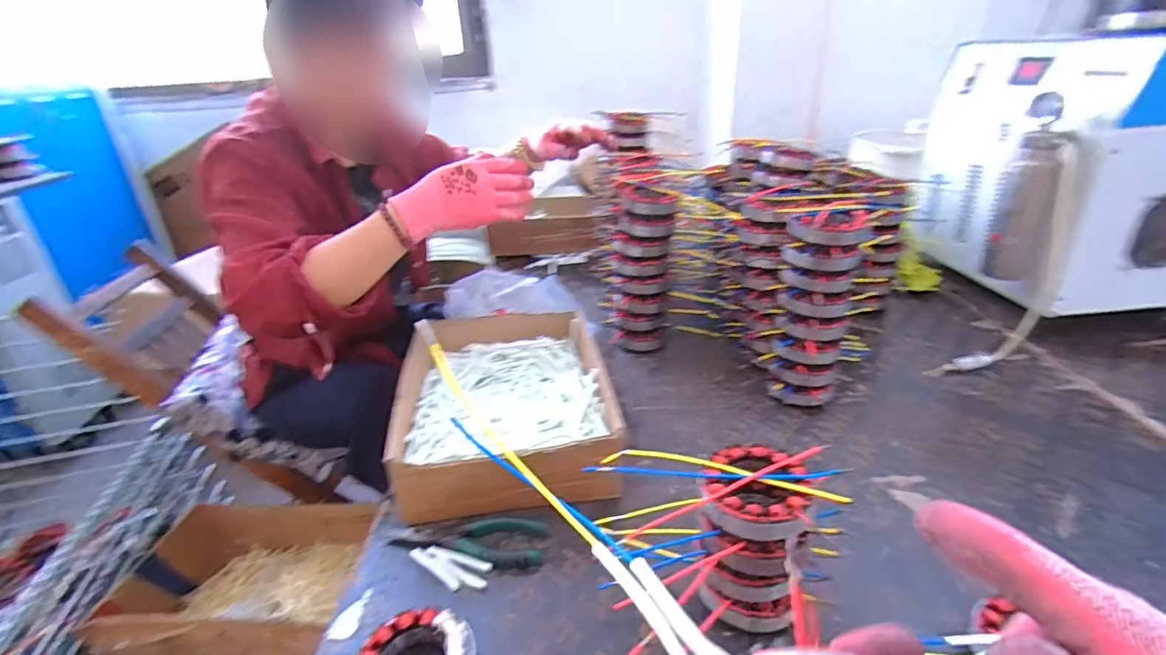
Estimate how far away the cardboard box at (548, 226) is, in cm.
135.3
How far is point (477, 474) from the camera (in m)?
0.650
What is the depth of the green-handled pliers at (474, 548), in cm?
53.0
